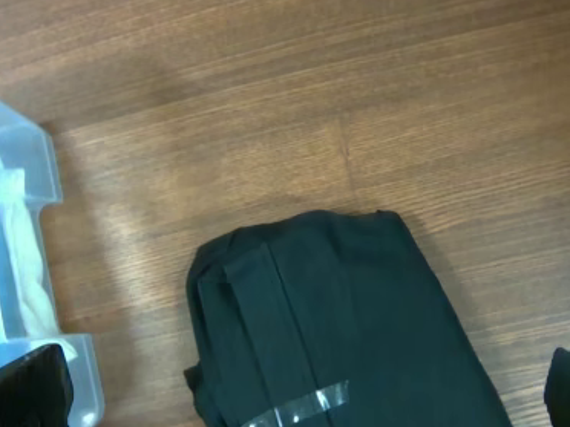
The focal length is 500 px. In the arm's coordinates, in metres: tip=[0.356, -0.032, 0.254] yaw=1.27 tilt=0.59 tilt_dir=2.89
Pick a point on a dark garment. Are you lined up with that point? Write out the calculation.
Dark garment: pixel (319, 306)
Spot straight below the gripper: (334, 300)
Gap right in the image: about -0.009 m
Gap up in the image: about -0.004 m
Image right, in the arm's axes = (cos(yaw), sin(yaw)) = (cos(1.27), sin(1.27)) = (0.296, 0.955)
Image up, in the arm's axes = (-sin(yaw), cos(yaw)) = (-0.955, 0.296)
Move = gap right * image right + gap up * image up = -0.009 * (0.296, 0.955) + (-0.004) * (-0.955, 0.296) = (0.001, -0.010) m
Target = tip + move = (0.356, -0.032) + (0.001, -0.010) = (0.357, -0.042) m
Distance to move = sqrt(0.001^2 + (-0.010)^2) = 0.010 m
Lined up (within 0.02 m)? 0.010 < 0.02, so yes
